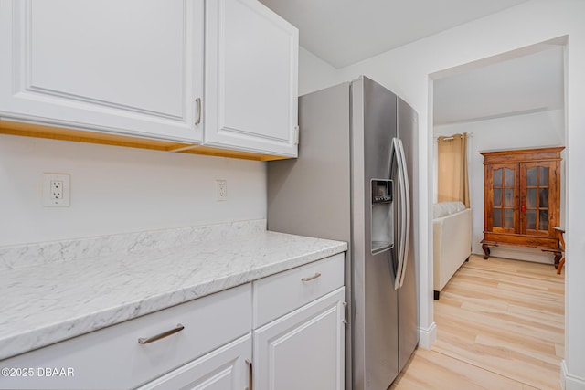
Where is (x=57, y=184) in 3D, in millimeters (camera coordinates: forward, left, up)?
(1050, 926, 43)

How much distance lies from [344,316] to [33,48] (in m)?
1.57

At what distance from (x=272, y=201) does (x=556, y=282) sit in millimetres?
4020

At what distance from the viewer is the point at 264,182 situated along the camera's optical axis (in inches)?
72.7

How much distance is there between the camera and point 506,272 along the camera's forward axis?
12.7ft

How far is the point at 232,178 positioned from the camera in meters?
1.67

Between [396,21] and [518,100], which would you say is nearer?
[396,21]

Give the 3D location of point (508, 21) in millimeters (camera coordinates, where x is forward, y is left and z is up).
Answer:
(1729, -1401, 1125)

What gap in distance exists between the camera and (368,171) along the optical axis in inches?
54.7

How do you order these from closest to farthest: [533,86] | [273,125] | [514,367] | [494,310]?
[273,125]
[514,367]
[494,310]
[533,86]

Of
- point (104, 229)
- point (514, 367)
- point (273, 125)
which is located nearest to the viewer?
point (104, 229)

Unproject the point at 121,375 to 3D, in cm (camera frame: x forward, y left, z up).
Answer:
(64, 41, -43)

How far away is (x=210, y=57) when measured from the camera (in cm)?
113

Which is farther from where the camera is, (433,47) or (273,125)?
(433,47)

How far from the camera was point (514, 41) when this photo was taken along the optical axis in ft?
5.61

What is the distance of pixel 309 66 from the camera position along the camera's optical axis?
2.27m

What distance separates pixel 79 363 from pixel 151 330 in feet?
0.49

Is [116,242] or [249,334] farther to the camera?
[116,242]

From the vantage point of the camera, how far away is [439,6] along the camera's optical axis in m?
1.72

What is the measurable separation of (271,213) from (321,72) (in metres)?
1.43

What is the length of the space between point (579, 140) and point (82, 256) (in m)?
2.57

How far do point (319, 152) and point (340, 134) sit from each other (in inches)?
6.3

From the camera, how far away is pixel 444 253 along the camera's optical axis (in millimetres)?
3012
